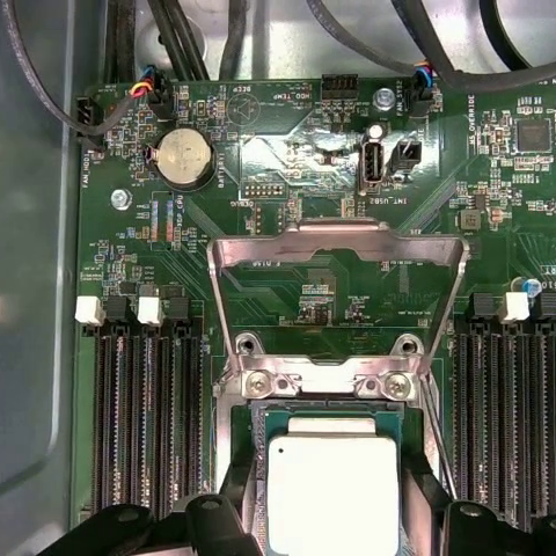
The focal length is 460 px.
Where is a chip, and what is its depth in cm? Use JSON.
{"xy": [330, 492], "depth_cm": 14.4}
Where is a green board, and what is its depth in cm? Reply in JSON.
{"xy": [284, 174], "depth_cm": 16.3}
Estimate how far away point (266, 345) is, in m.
0.160
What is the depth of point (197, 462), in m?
0.158
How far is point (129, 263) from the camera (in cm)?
16.5
